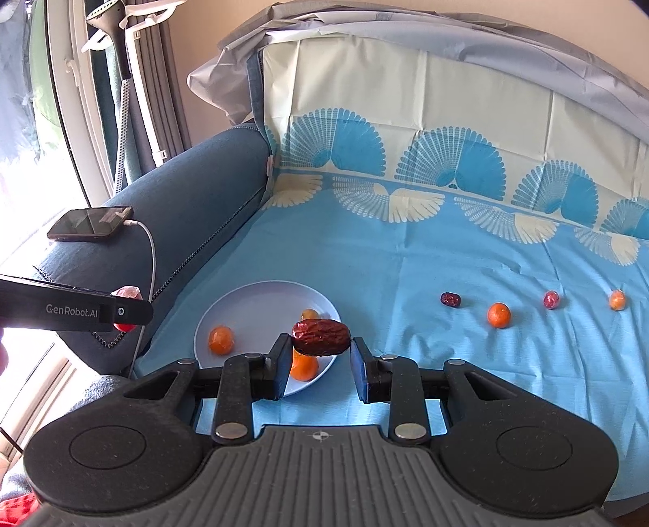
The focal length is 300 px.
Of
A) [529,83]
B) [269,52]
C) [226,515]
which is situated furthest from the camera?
[269,52]

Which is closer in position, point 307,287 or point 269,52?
point 307,287

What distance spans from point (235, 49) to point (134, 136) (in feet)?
1.566

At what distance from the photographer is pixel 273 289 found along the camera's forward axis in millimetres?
464

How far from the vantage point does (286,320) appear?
0.430 m

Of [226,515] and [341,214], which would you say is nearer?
[226,515]

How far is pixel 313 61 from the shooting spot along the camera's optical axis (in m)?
0.611

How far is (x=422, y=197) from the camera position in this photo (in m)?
0.679

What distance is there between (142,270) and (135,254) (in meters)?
0.027

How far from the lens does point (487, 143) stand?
0.591 meters

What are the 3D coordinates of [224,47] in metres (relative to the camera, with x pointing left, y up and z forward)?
(0.255, 0.583, 0.601)

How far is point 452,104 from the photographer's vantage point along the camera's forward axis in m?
0.574

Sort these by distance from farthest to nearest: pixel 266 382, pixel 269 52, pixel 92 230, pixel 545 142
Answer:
pixel 269 52 > pixel 545 142 > pixel 92 230 > pixel 266 382

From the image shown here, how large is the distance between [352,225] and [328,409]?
0.392 metres

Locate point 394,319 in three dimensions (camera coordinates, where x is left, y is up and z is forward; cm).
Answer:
(-10.4, -7.0, 43.0)

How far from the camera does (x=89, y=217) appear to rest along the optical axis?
0.375 meters

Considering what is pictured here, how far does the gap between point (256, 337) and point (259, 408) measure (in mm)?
107

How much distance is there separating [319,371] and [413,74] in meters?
0.646

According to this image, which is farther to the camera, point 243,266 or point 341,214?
point 341,214

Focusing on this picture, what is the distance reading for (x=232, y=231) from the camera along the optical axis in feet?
2.039

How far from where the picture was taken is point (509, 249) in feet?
1.739

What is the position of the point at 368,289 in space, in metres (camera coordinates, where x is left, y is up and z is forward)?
(-0.074, -0.028, 0.484)

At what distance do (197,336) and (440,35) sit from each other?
0.746 metres
